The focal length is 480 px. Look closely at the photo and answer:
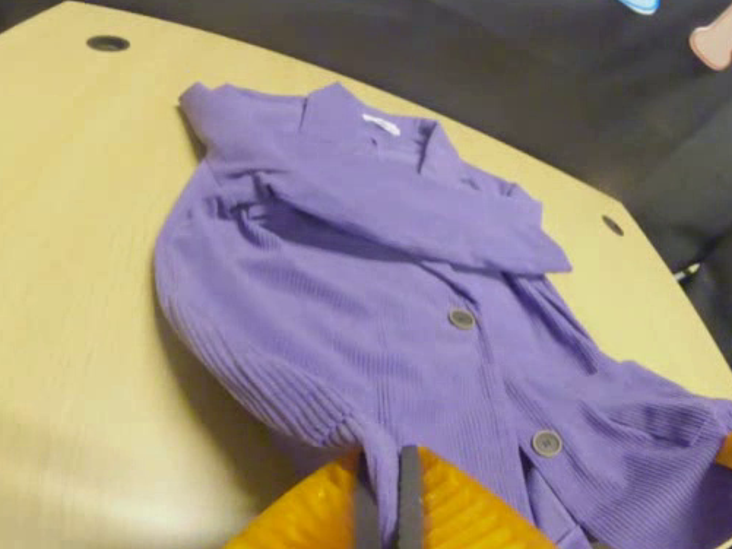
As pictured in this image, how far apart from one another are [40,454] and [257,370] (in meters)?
0.14

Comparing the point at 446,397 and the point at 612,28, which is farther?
the point at 612,28

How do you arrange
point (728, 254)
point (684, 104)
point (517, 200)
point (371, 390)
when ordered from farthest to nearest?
point (728, 254), point (684, 104), point (517, 200), point (371, 390)

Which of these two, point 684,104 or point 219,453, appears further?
point 684,104

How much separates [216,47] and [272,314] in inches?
21.52

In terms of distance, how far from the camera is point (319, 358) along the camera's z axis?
29.9 centimetres

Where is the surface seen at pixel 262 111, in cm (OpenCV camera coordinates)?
(-11.7, -20.3, 48.0)

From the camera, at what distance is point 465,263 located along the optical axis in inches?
17.03

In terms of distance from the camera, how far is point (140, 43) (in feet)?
1.74

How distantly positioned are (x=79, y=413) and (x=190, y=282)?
0.12 metres

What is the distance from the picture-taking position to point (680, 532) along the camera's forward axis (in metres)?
0.20

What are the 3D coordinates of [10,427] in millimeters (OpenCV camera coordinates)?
(-191, 94, 184)

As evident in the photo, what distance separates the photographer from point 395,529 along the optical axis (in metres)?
0.10

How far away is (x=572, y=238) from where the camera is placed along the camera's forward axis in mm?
659

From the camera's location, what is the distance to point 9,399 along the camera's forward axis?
19.4cm

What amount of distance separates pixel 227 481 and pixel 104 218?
230mm

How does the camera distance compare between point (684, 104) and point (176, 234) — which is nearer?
point (176, 234)

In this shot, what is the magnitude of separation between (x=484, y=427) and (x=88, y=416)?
25.4cm

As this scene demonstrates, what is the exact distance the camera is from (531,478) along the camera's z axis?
28.1cm

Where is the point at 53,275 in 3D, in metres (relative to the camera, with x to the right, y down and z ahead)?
(-0.208, 0.003, 0.261)

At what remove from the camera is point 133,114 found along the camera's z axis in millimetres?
414

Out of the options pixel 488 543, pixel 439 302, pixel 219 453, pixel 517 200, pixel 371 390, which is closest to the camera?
pixel 488 543

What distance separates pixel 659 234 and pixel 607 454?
0.91 meters
